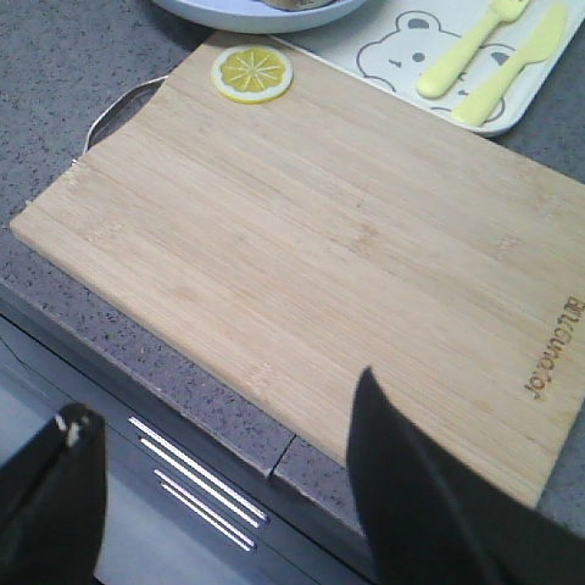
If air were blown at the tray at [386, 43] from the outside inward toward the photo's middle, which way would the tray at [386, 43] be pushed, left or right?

left

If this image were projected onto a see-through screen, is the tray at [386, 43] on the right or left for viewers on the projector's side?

right

